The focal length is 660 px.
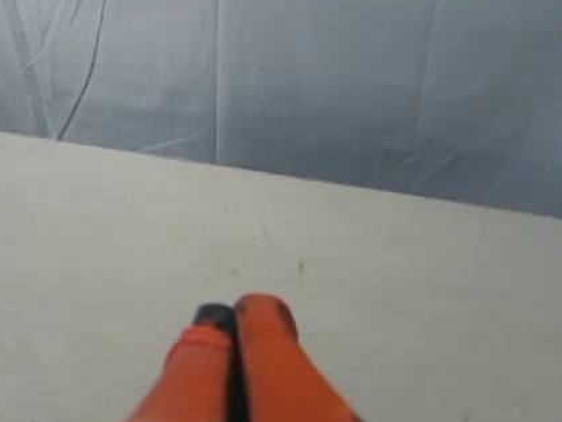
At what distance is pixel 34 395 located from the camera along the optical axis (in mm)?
416

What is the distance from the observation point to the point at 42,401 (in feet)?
1.355

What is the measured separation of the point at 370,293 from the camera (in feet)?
1.795

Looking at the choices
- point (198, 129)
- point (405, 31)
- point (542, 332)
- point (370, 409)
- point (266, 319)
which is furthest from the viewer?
point (198, 129)

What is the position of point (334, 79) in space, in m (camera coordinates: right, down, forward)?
(0.064, -0.159, 0.802)

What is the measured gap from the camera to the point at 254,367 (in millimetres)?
94

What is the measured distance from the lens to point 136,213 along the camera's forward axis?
25.03 inches

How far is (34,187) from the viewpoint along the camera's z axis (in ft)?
2.189

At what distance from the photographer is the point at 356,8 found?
0.758 metres

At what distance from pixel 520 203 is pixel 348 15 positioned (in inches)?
11.80

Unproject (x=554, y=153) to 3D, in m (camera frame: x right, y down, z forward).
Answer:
(0.305, -0.065, 0.773)

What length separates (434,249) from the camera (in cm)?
62.2

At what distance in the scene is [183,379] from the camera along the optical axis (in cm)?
9.0

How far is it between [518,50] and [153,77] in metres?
0.444

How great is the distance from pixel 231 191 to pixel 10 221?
22.2cm

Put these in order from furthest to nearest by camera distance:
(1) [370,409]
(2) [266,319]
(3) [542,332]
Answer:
(3) [542,332]
(1) [370,409]
(2) [266,319]

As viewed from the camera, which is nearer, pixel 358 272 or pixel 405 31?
pixel 358 272

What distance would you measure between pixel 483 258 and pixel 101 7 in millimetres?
561

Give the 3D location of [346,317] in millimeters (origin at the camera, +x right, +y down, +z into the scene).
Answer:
(49, 81, 517)

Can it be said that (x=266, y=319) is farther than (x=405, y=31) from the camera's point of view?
No

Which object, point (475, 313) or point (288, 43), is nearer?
point (475, 313)

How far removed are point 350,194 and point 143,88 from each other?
34.1 centimetres

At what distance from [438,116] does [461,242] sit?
208 mm
